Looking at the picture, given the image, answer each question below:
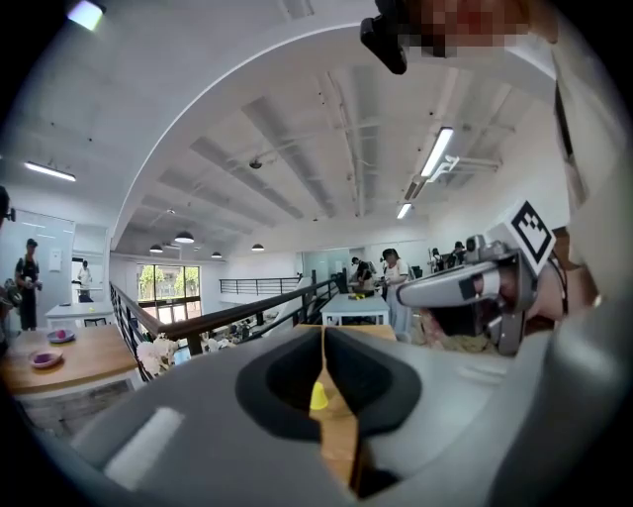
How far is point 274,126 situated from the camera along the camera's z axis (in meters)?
2.110

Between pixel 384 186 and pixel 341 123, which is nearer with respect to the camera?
pixel 341 123

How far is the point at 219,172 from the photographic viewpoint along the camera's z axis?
3115 mm

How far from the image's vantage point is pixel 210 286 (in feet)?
22.031

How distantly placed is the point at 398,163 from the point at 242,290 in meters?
7.999

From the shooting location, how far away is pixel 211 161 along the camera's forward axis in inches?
100.15

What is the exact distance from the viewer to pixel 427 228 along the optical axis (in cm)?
537.1

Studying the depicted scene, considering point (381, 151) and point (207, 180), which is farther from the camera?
point (207, 180)

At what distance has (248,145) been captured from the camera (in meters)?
2.545

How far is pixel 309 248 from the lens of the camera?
21.356 feet

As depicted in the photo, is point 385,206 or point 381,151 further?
point 385,206

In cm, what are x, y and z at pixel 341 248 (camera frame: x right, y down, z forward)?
(93.8, -21.2, 629.9)

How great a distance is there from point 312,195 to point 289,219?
2611 mm

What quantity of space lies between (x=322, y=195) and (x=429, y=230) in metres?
4.533

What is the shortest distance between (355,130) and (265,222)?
17.628 feet

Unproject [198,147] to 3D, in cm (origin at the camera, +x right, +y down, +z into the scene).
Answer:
(-245.0, -214.2, 212.8)

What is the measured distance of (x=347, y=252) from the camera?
20.701 ft

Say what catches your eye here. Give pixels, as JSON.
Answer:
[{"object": "yellow cup", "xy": [318, 397]}]
